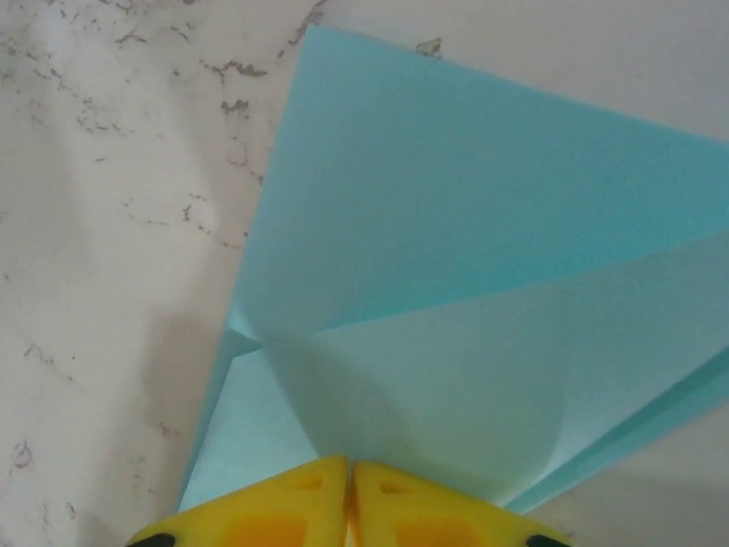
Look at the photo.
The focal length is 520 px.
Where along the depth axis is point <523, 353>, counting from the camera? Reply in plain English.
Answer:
From where the picture was taken, point <523, 353> is about 7.5 centimeters away.
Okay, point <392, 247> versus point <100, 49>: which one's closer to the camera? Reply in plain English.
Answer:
Between point <392, 247> and point <100, 49>, the lens is nearest to point <392, 247>.
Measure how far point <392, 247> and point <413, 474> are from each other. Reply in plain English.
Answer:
The direct distance between point <392, 247> and point <413, 474> works out to 3.8 centimeters.
